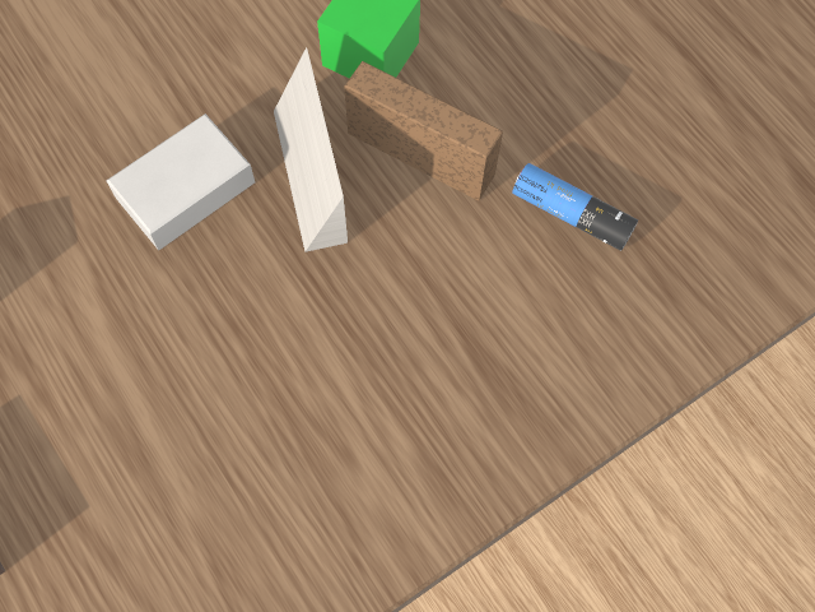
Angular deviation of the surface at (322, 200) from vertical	24 deg
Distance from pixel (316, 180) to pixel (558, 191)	125 mm
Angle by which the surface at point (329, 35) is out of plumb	1 deg
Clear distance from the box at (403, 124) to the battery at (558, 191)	13 mm
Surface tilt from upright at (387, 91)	90 deg
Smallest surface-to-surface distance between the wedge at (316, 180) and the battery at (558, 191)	90 mm
